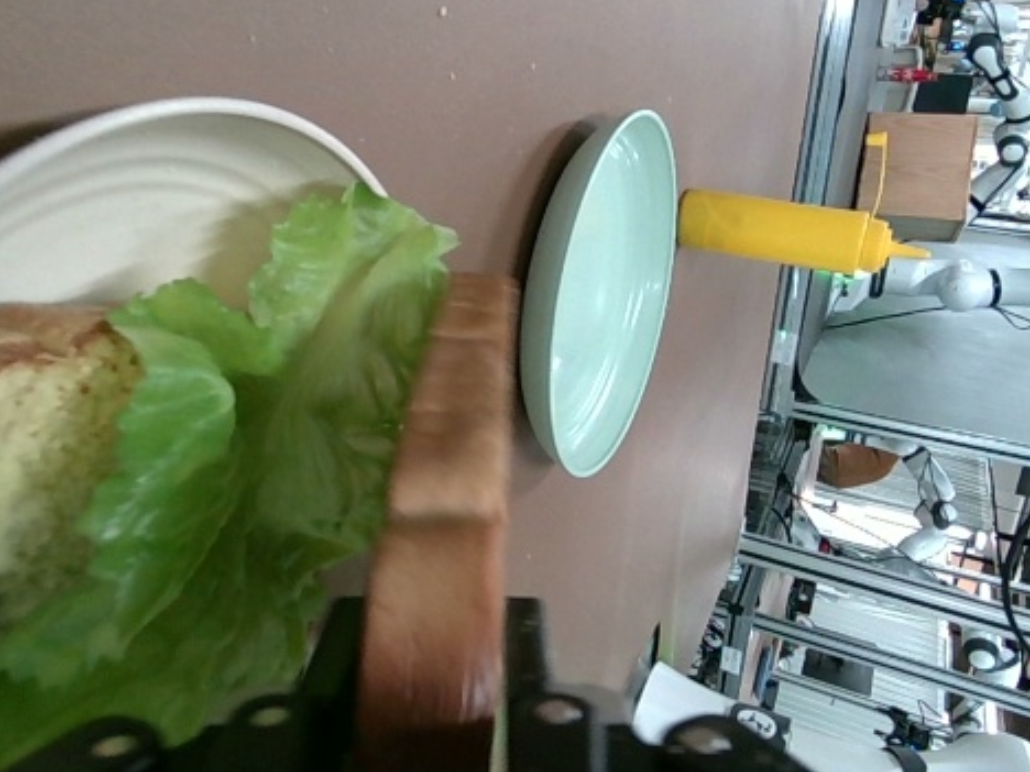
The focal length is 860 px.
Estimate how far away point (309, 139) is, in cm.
21.5
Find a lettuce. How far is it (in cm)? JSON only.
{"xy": [260, 418], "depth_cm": 19.9}
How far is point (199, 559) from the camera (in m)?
0.185
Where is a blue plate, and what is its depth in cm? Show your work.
Location: (604, 249)
Endpoints: (561, 465), (631, 116)
Apparent size = √((631 - 561)² + (465 - 116)²) = 356 px
Physical size ≈ 18.7 cm
Depth = focal length · physical size / apparent size = 860 · 18.7 / 356 = 45.2 cm
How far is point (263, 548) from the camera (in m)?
0.204
